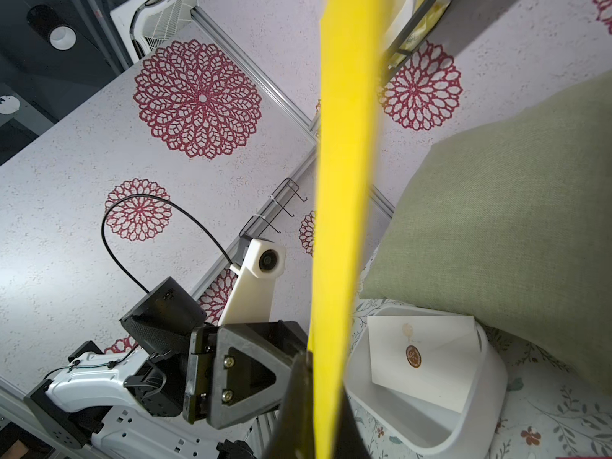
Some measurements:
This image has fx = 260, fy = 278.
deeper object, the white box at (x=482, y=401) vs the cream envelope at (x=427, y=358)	The cream envelope
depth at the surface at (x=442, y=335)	13.9 in
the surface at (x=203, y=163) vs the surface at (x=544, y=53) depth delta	16.8 in
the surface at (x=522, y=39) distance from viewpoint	16.0 in
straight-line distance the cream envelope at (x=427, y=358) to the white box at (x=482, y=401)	3.6 in
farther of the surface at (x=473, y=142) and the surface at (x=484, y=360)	The surface at (x=473, y=142)
